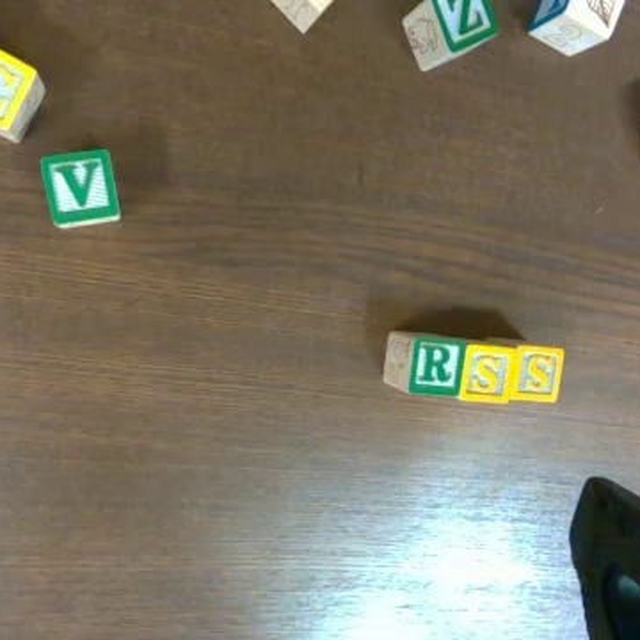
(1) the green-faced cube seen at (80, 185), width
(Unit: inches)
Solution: 1.2 in
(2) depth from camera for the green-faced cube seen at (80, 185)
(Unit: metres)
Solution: 0.257 m
